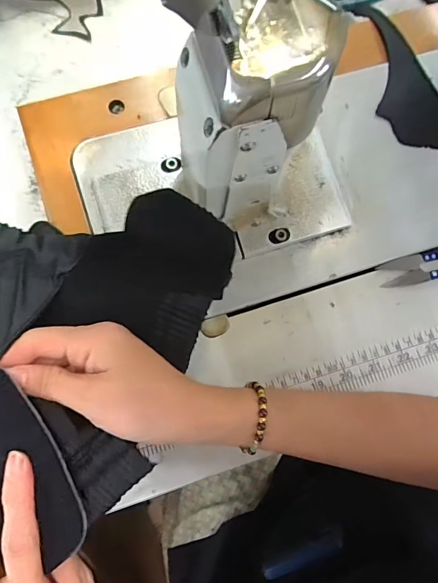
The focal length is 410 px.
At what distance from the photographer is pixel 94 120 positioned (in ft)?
1.229

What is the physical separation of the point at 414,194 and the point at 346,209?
0.235 ft

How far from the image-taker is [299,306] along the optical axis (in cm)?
34.1

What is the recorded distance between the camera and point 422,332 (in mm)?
334

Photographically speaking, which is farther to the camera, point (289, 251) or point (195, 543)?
point (195, 543)

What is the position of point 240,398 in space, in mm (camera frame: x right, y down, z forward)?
(13, 65, 242)

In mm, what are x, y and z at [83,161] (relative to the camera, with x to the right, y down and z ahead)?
(-114, -109, 364)

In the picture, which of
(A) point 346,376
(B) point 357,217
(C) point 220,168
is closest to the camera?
(C) point 220,168

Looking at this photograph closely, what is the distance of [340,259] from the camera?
0.348m

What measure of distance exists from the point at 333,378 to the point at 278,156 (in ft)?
0.588

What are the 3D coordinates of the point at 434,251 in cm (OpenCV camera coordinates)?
(18.7, -3.4, 34.8)

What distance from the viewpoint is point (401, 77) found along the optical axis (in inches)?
14.64

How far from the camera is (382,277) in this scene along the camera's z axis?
1.134ft

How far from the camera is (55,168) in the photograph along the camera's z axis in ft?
1.198

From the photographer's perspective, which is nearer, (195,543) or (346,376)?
(346,376)

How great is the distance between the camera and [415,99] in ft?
1.210

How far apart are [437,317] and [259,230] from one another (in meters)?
0.167

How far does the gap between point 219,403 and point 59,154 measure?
26.1cm

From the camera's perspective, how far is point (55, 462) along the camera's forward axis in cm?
21.6

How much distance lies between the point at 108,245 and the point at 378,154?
24.6cm

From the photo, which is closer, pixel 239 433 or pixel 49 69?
pixel 239 433

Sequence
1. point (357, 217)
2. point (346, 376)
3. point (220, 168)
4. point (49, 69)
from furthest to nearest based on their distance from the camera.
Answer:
1. point (49, 69)
2. point (357, 217)
3. point (346, 376)
4. point (220, 168)

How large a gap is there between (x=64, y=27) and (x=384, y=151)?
1.124 ft
